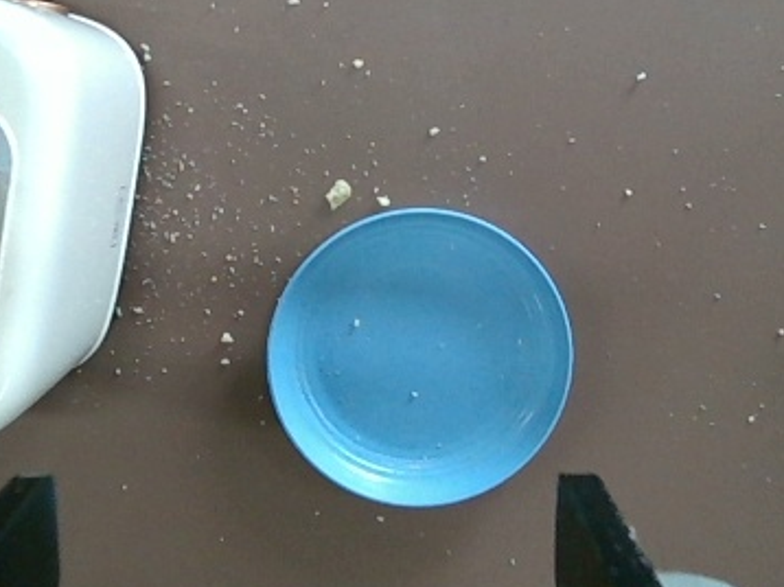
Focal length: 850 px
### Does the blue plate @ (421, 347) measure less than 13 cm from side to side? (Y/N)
N

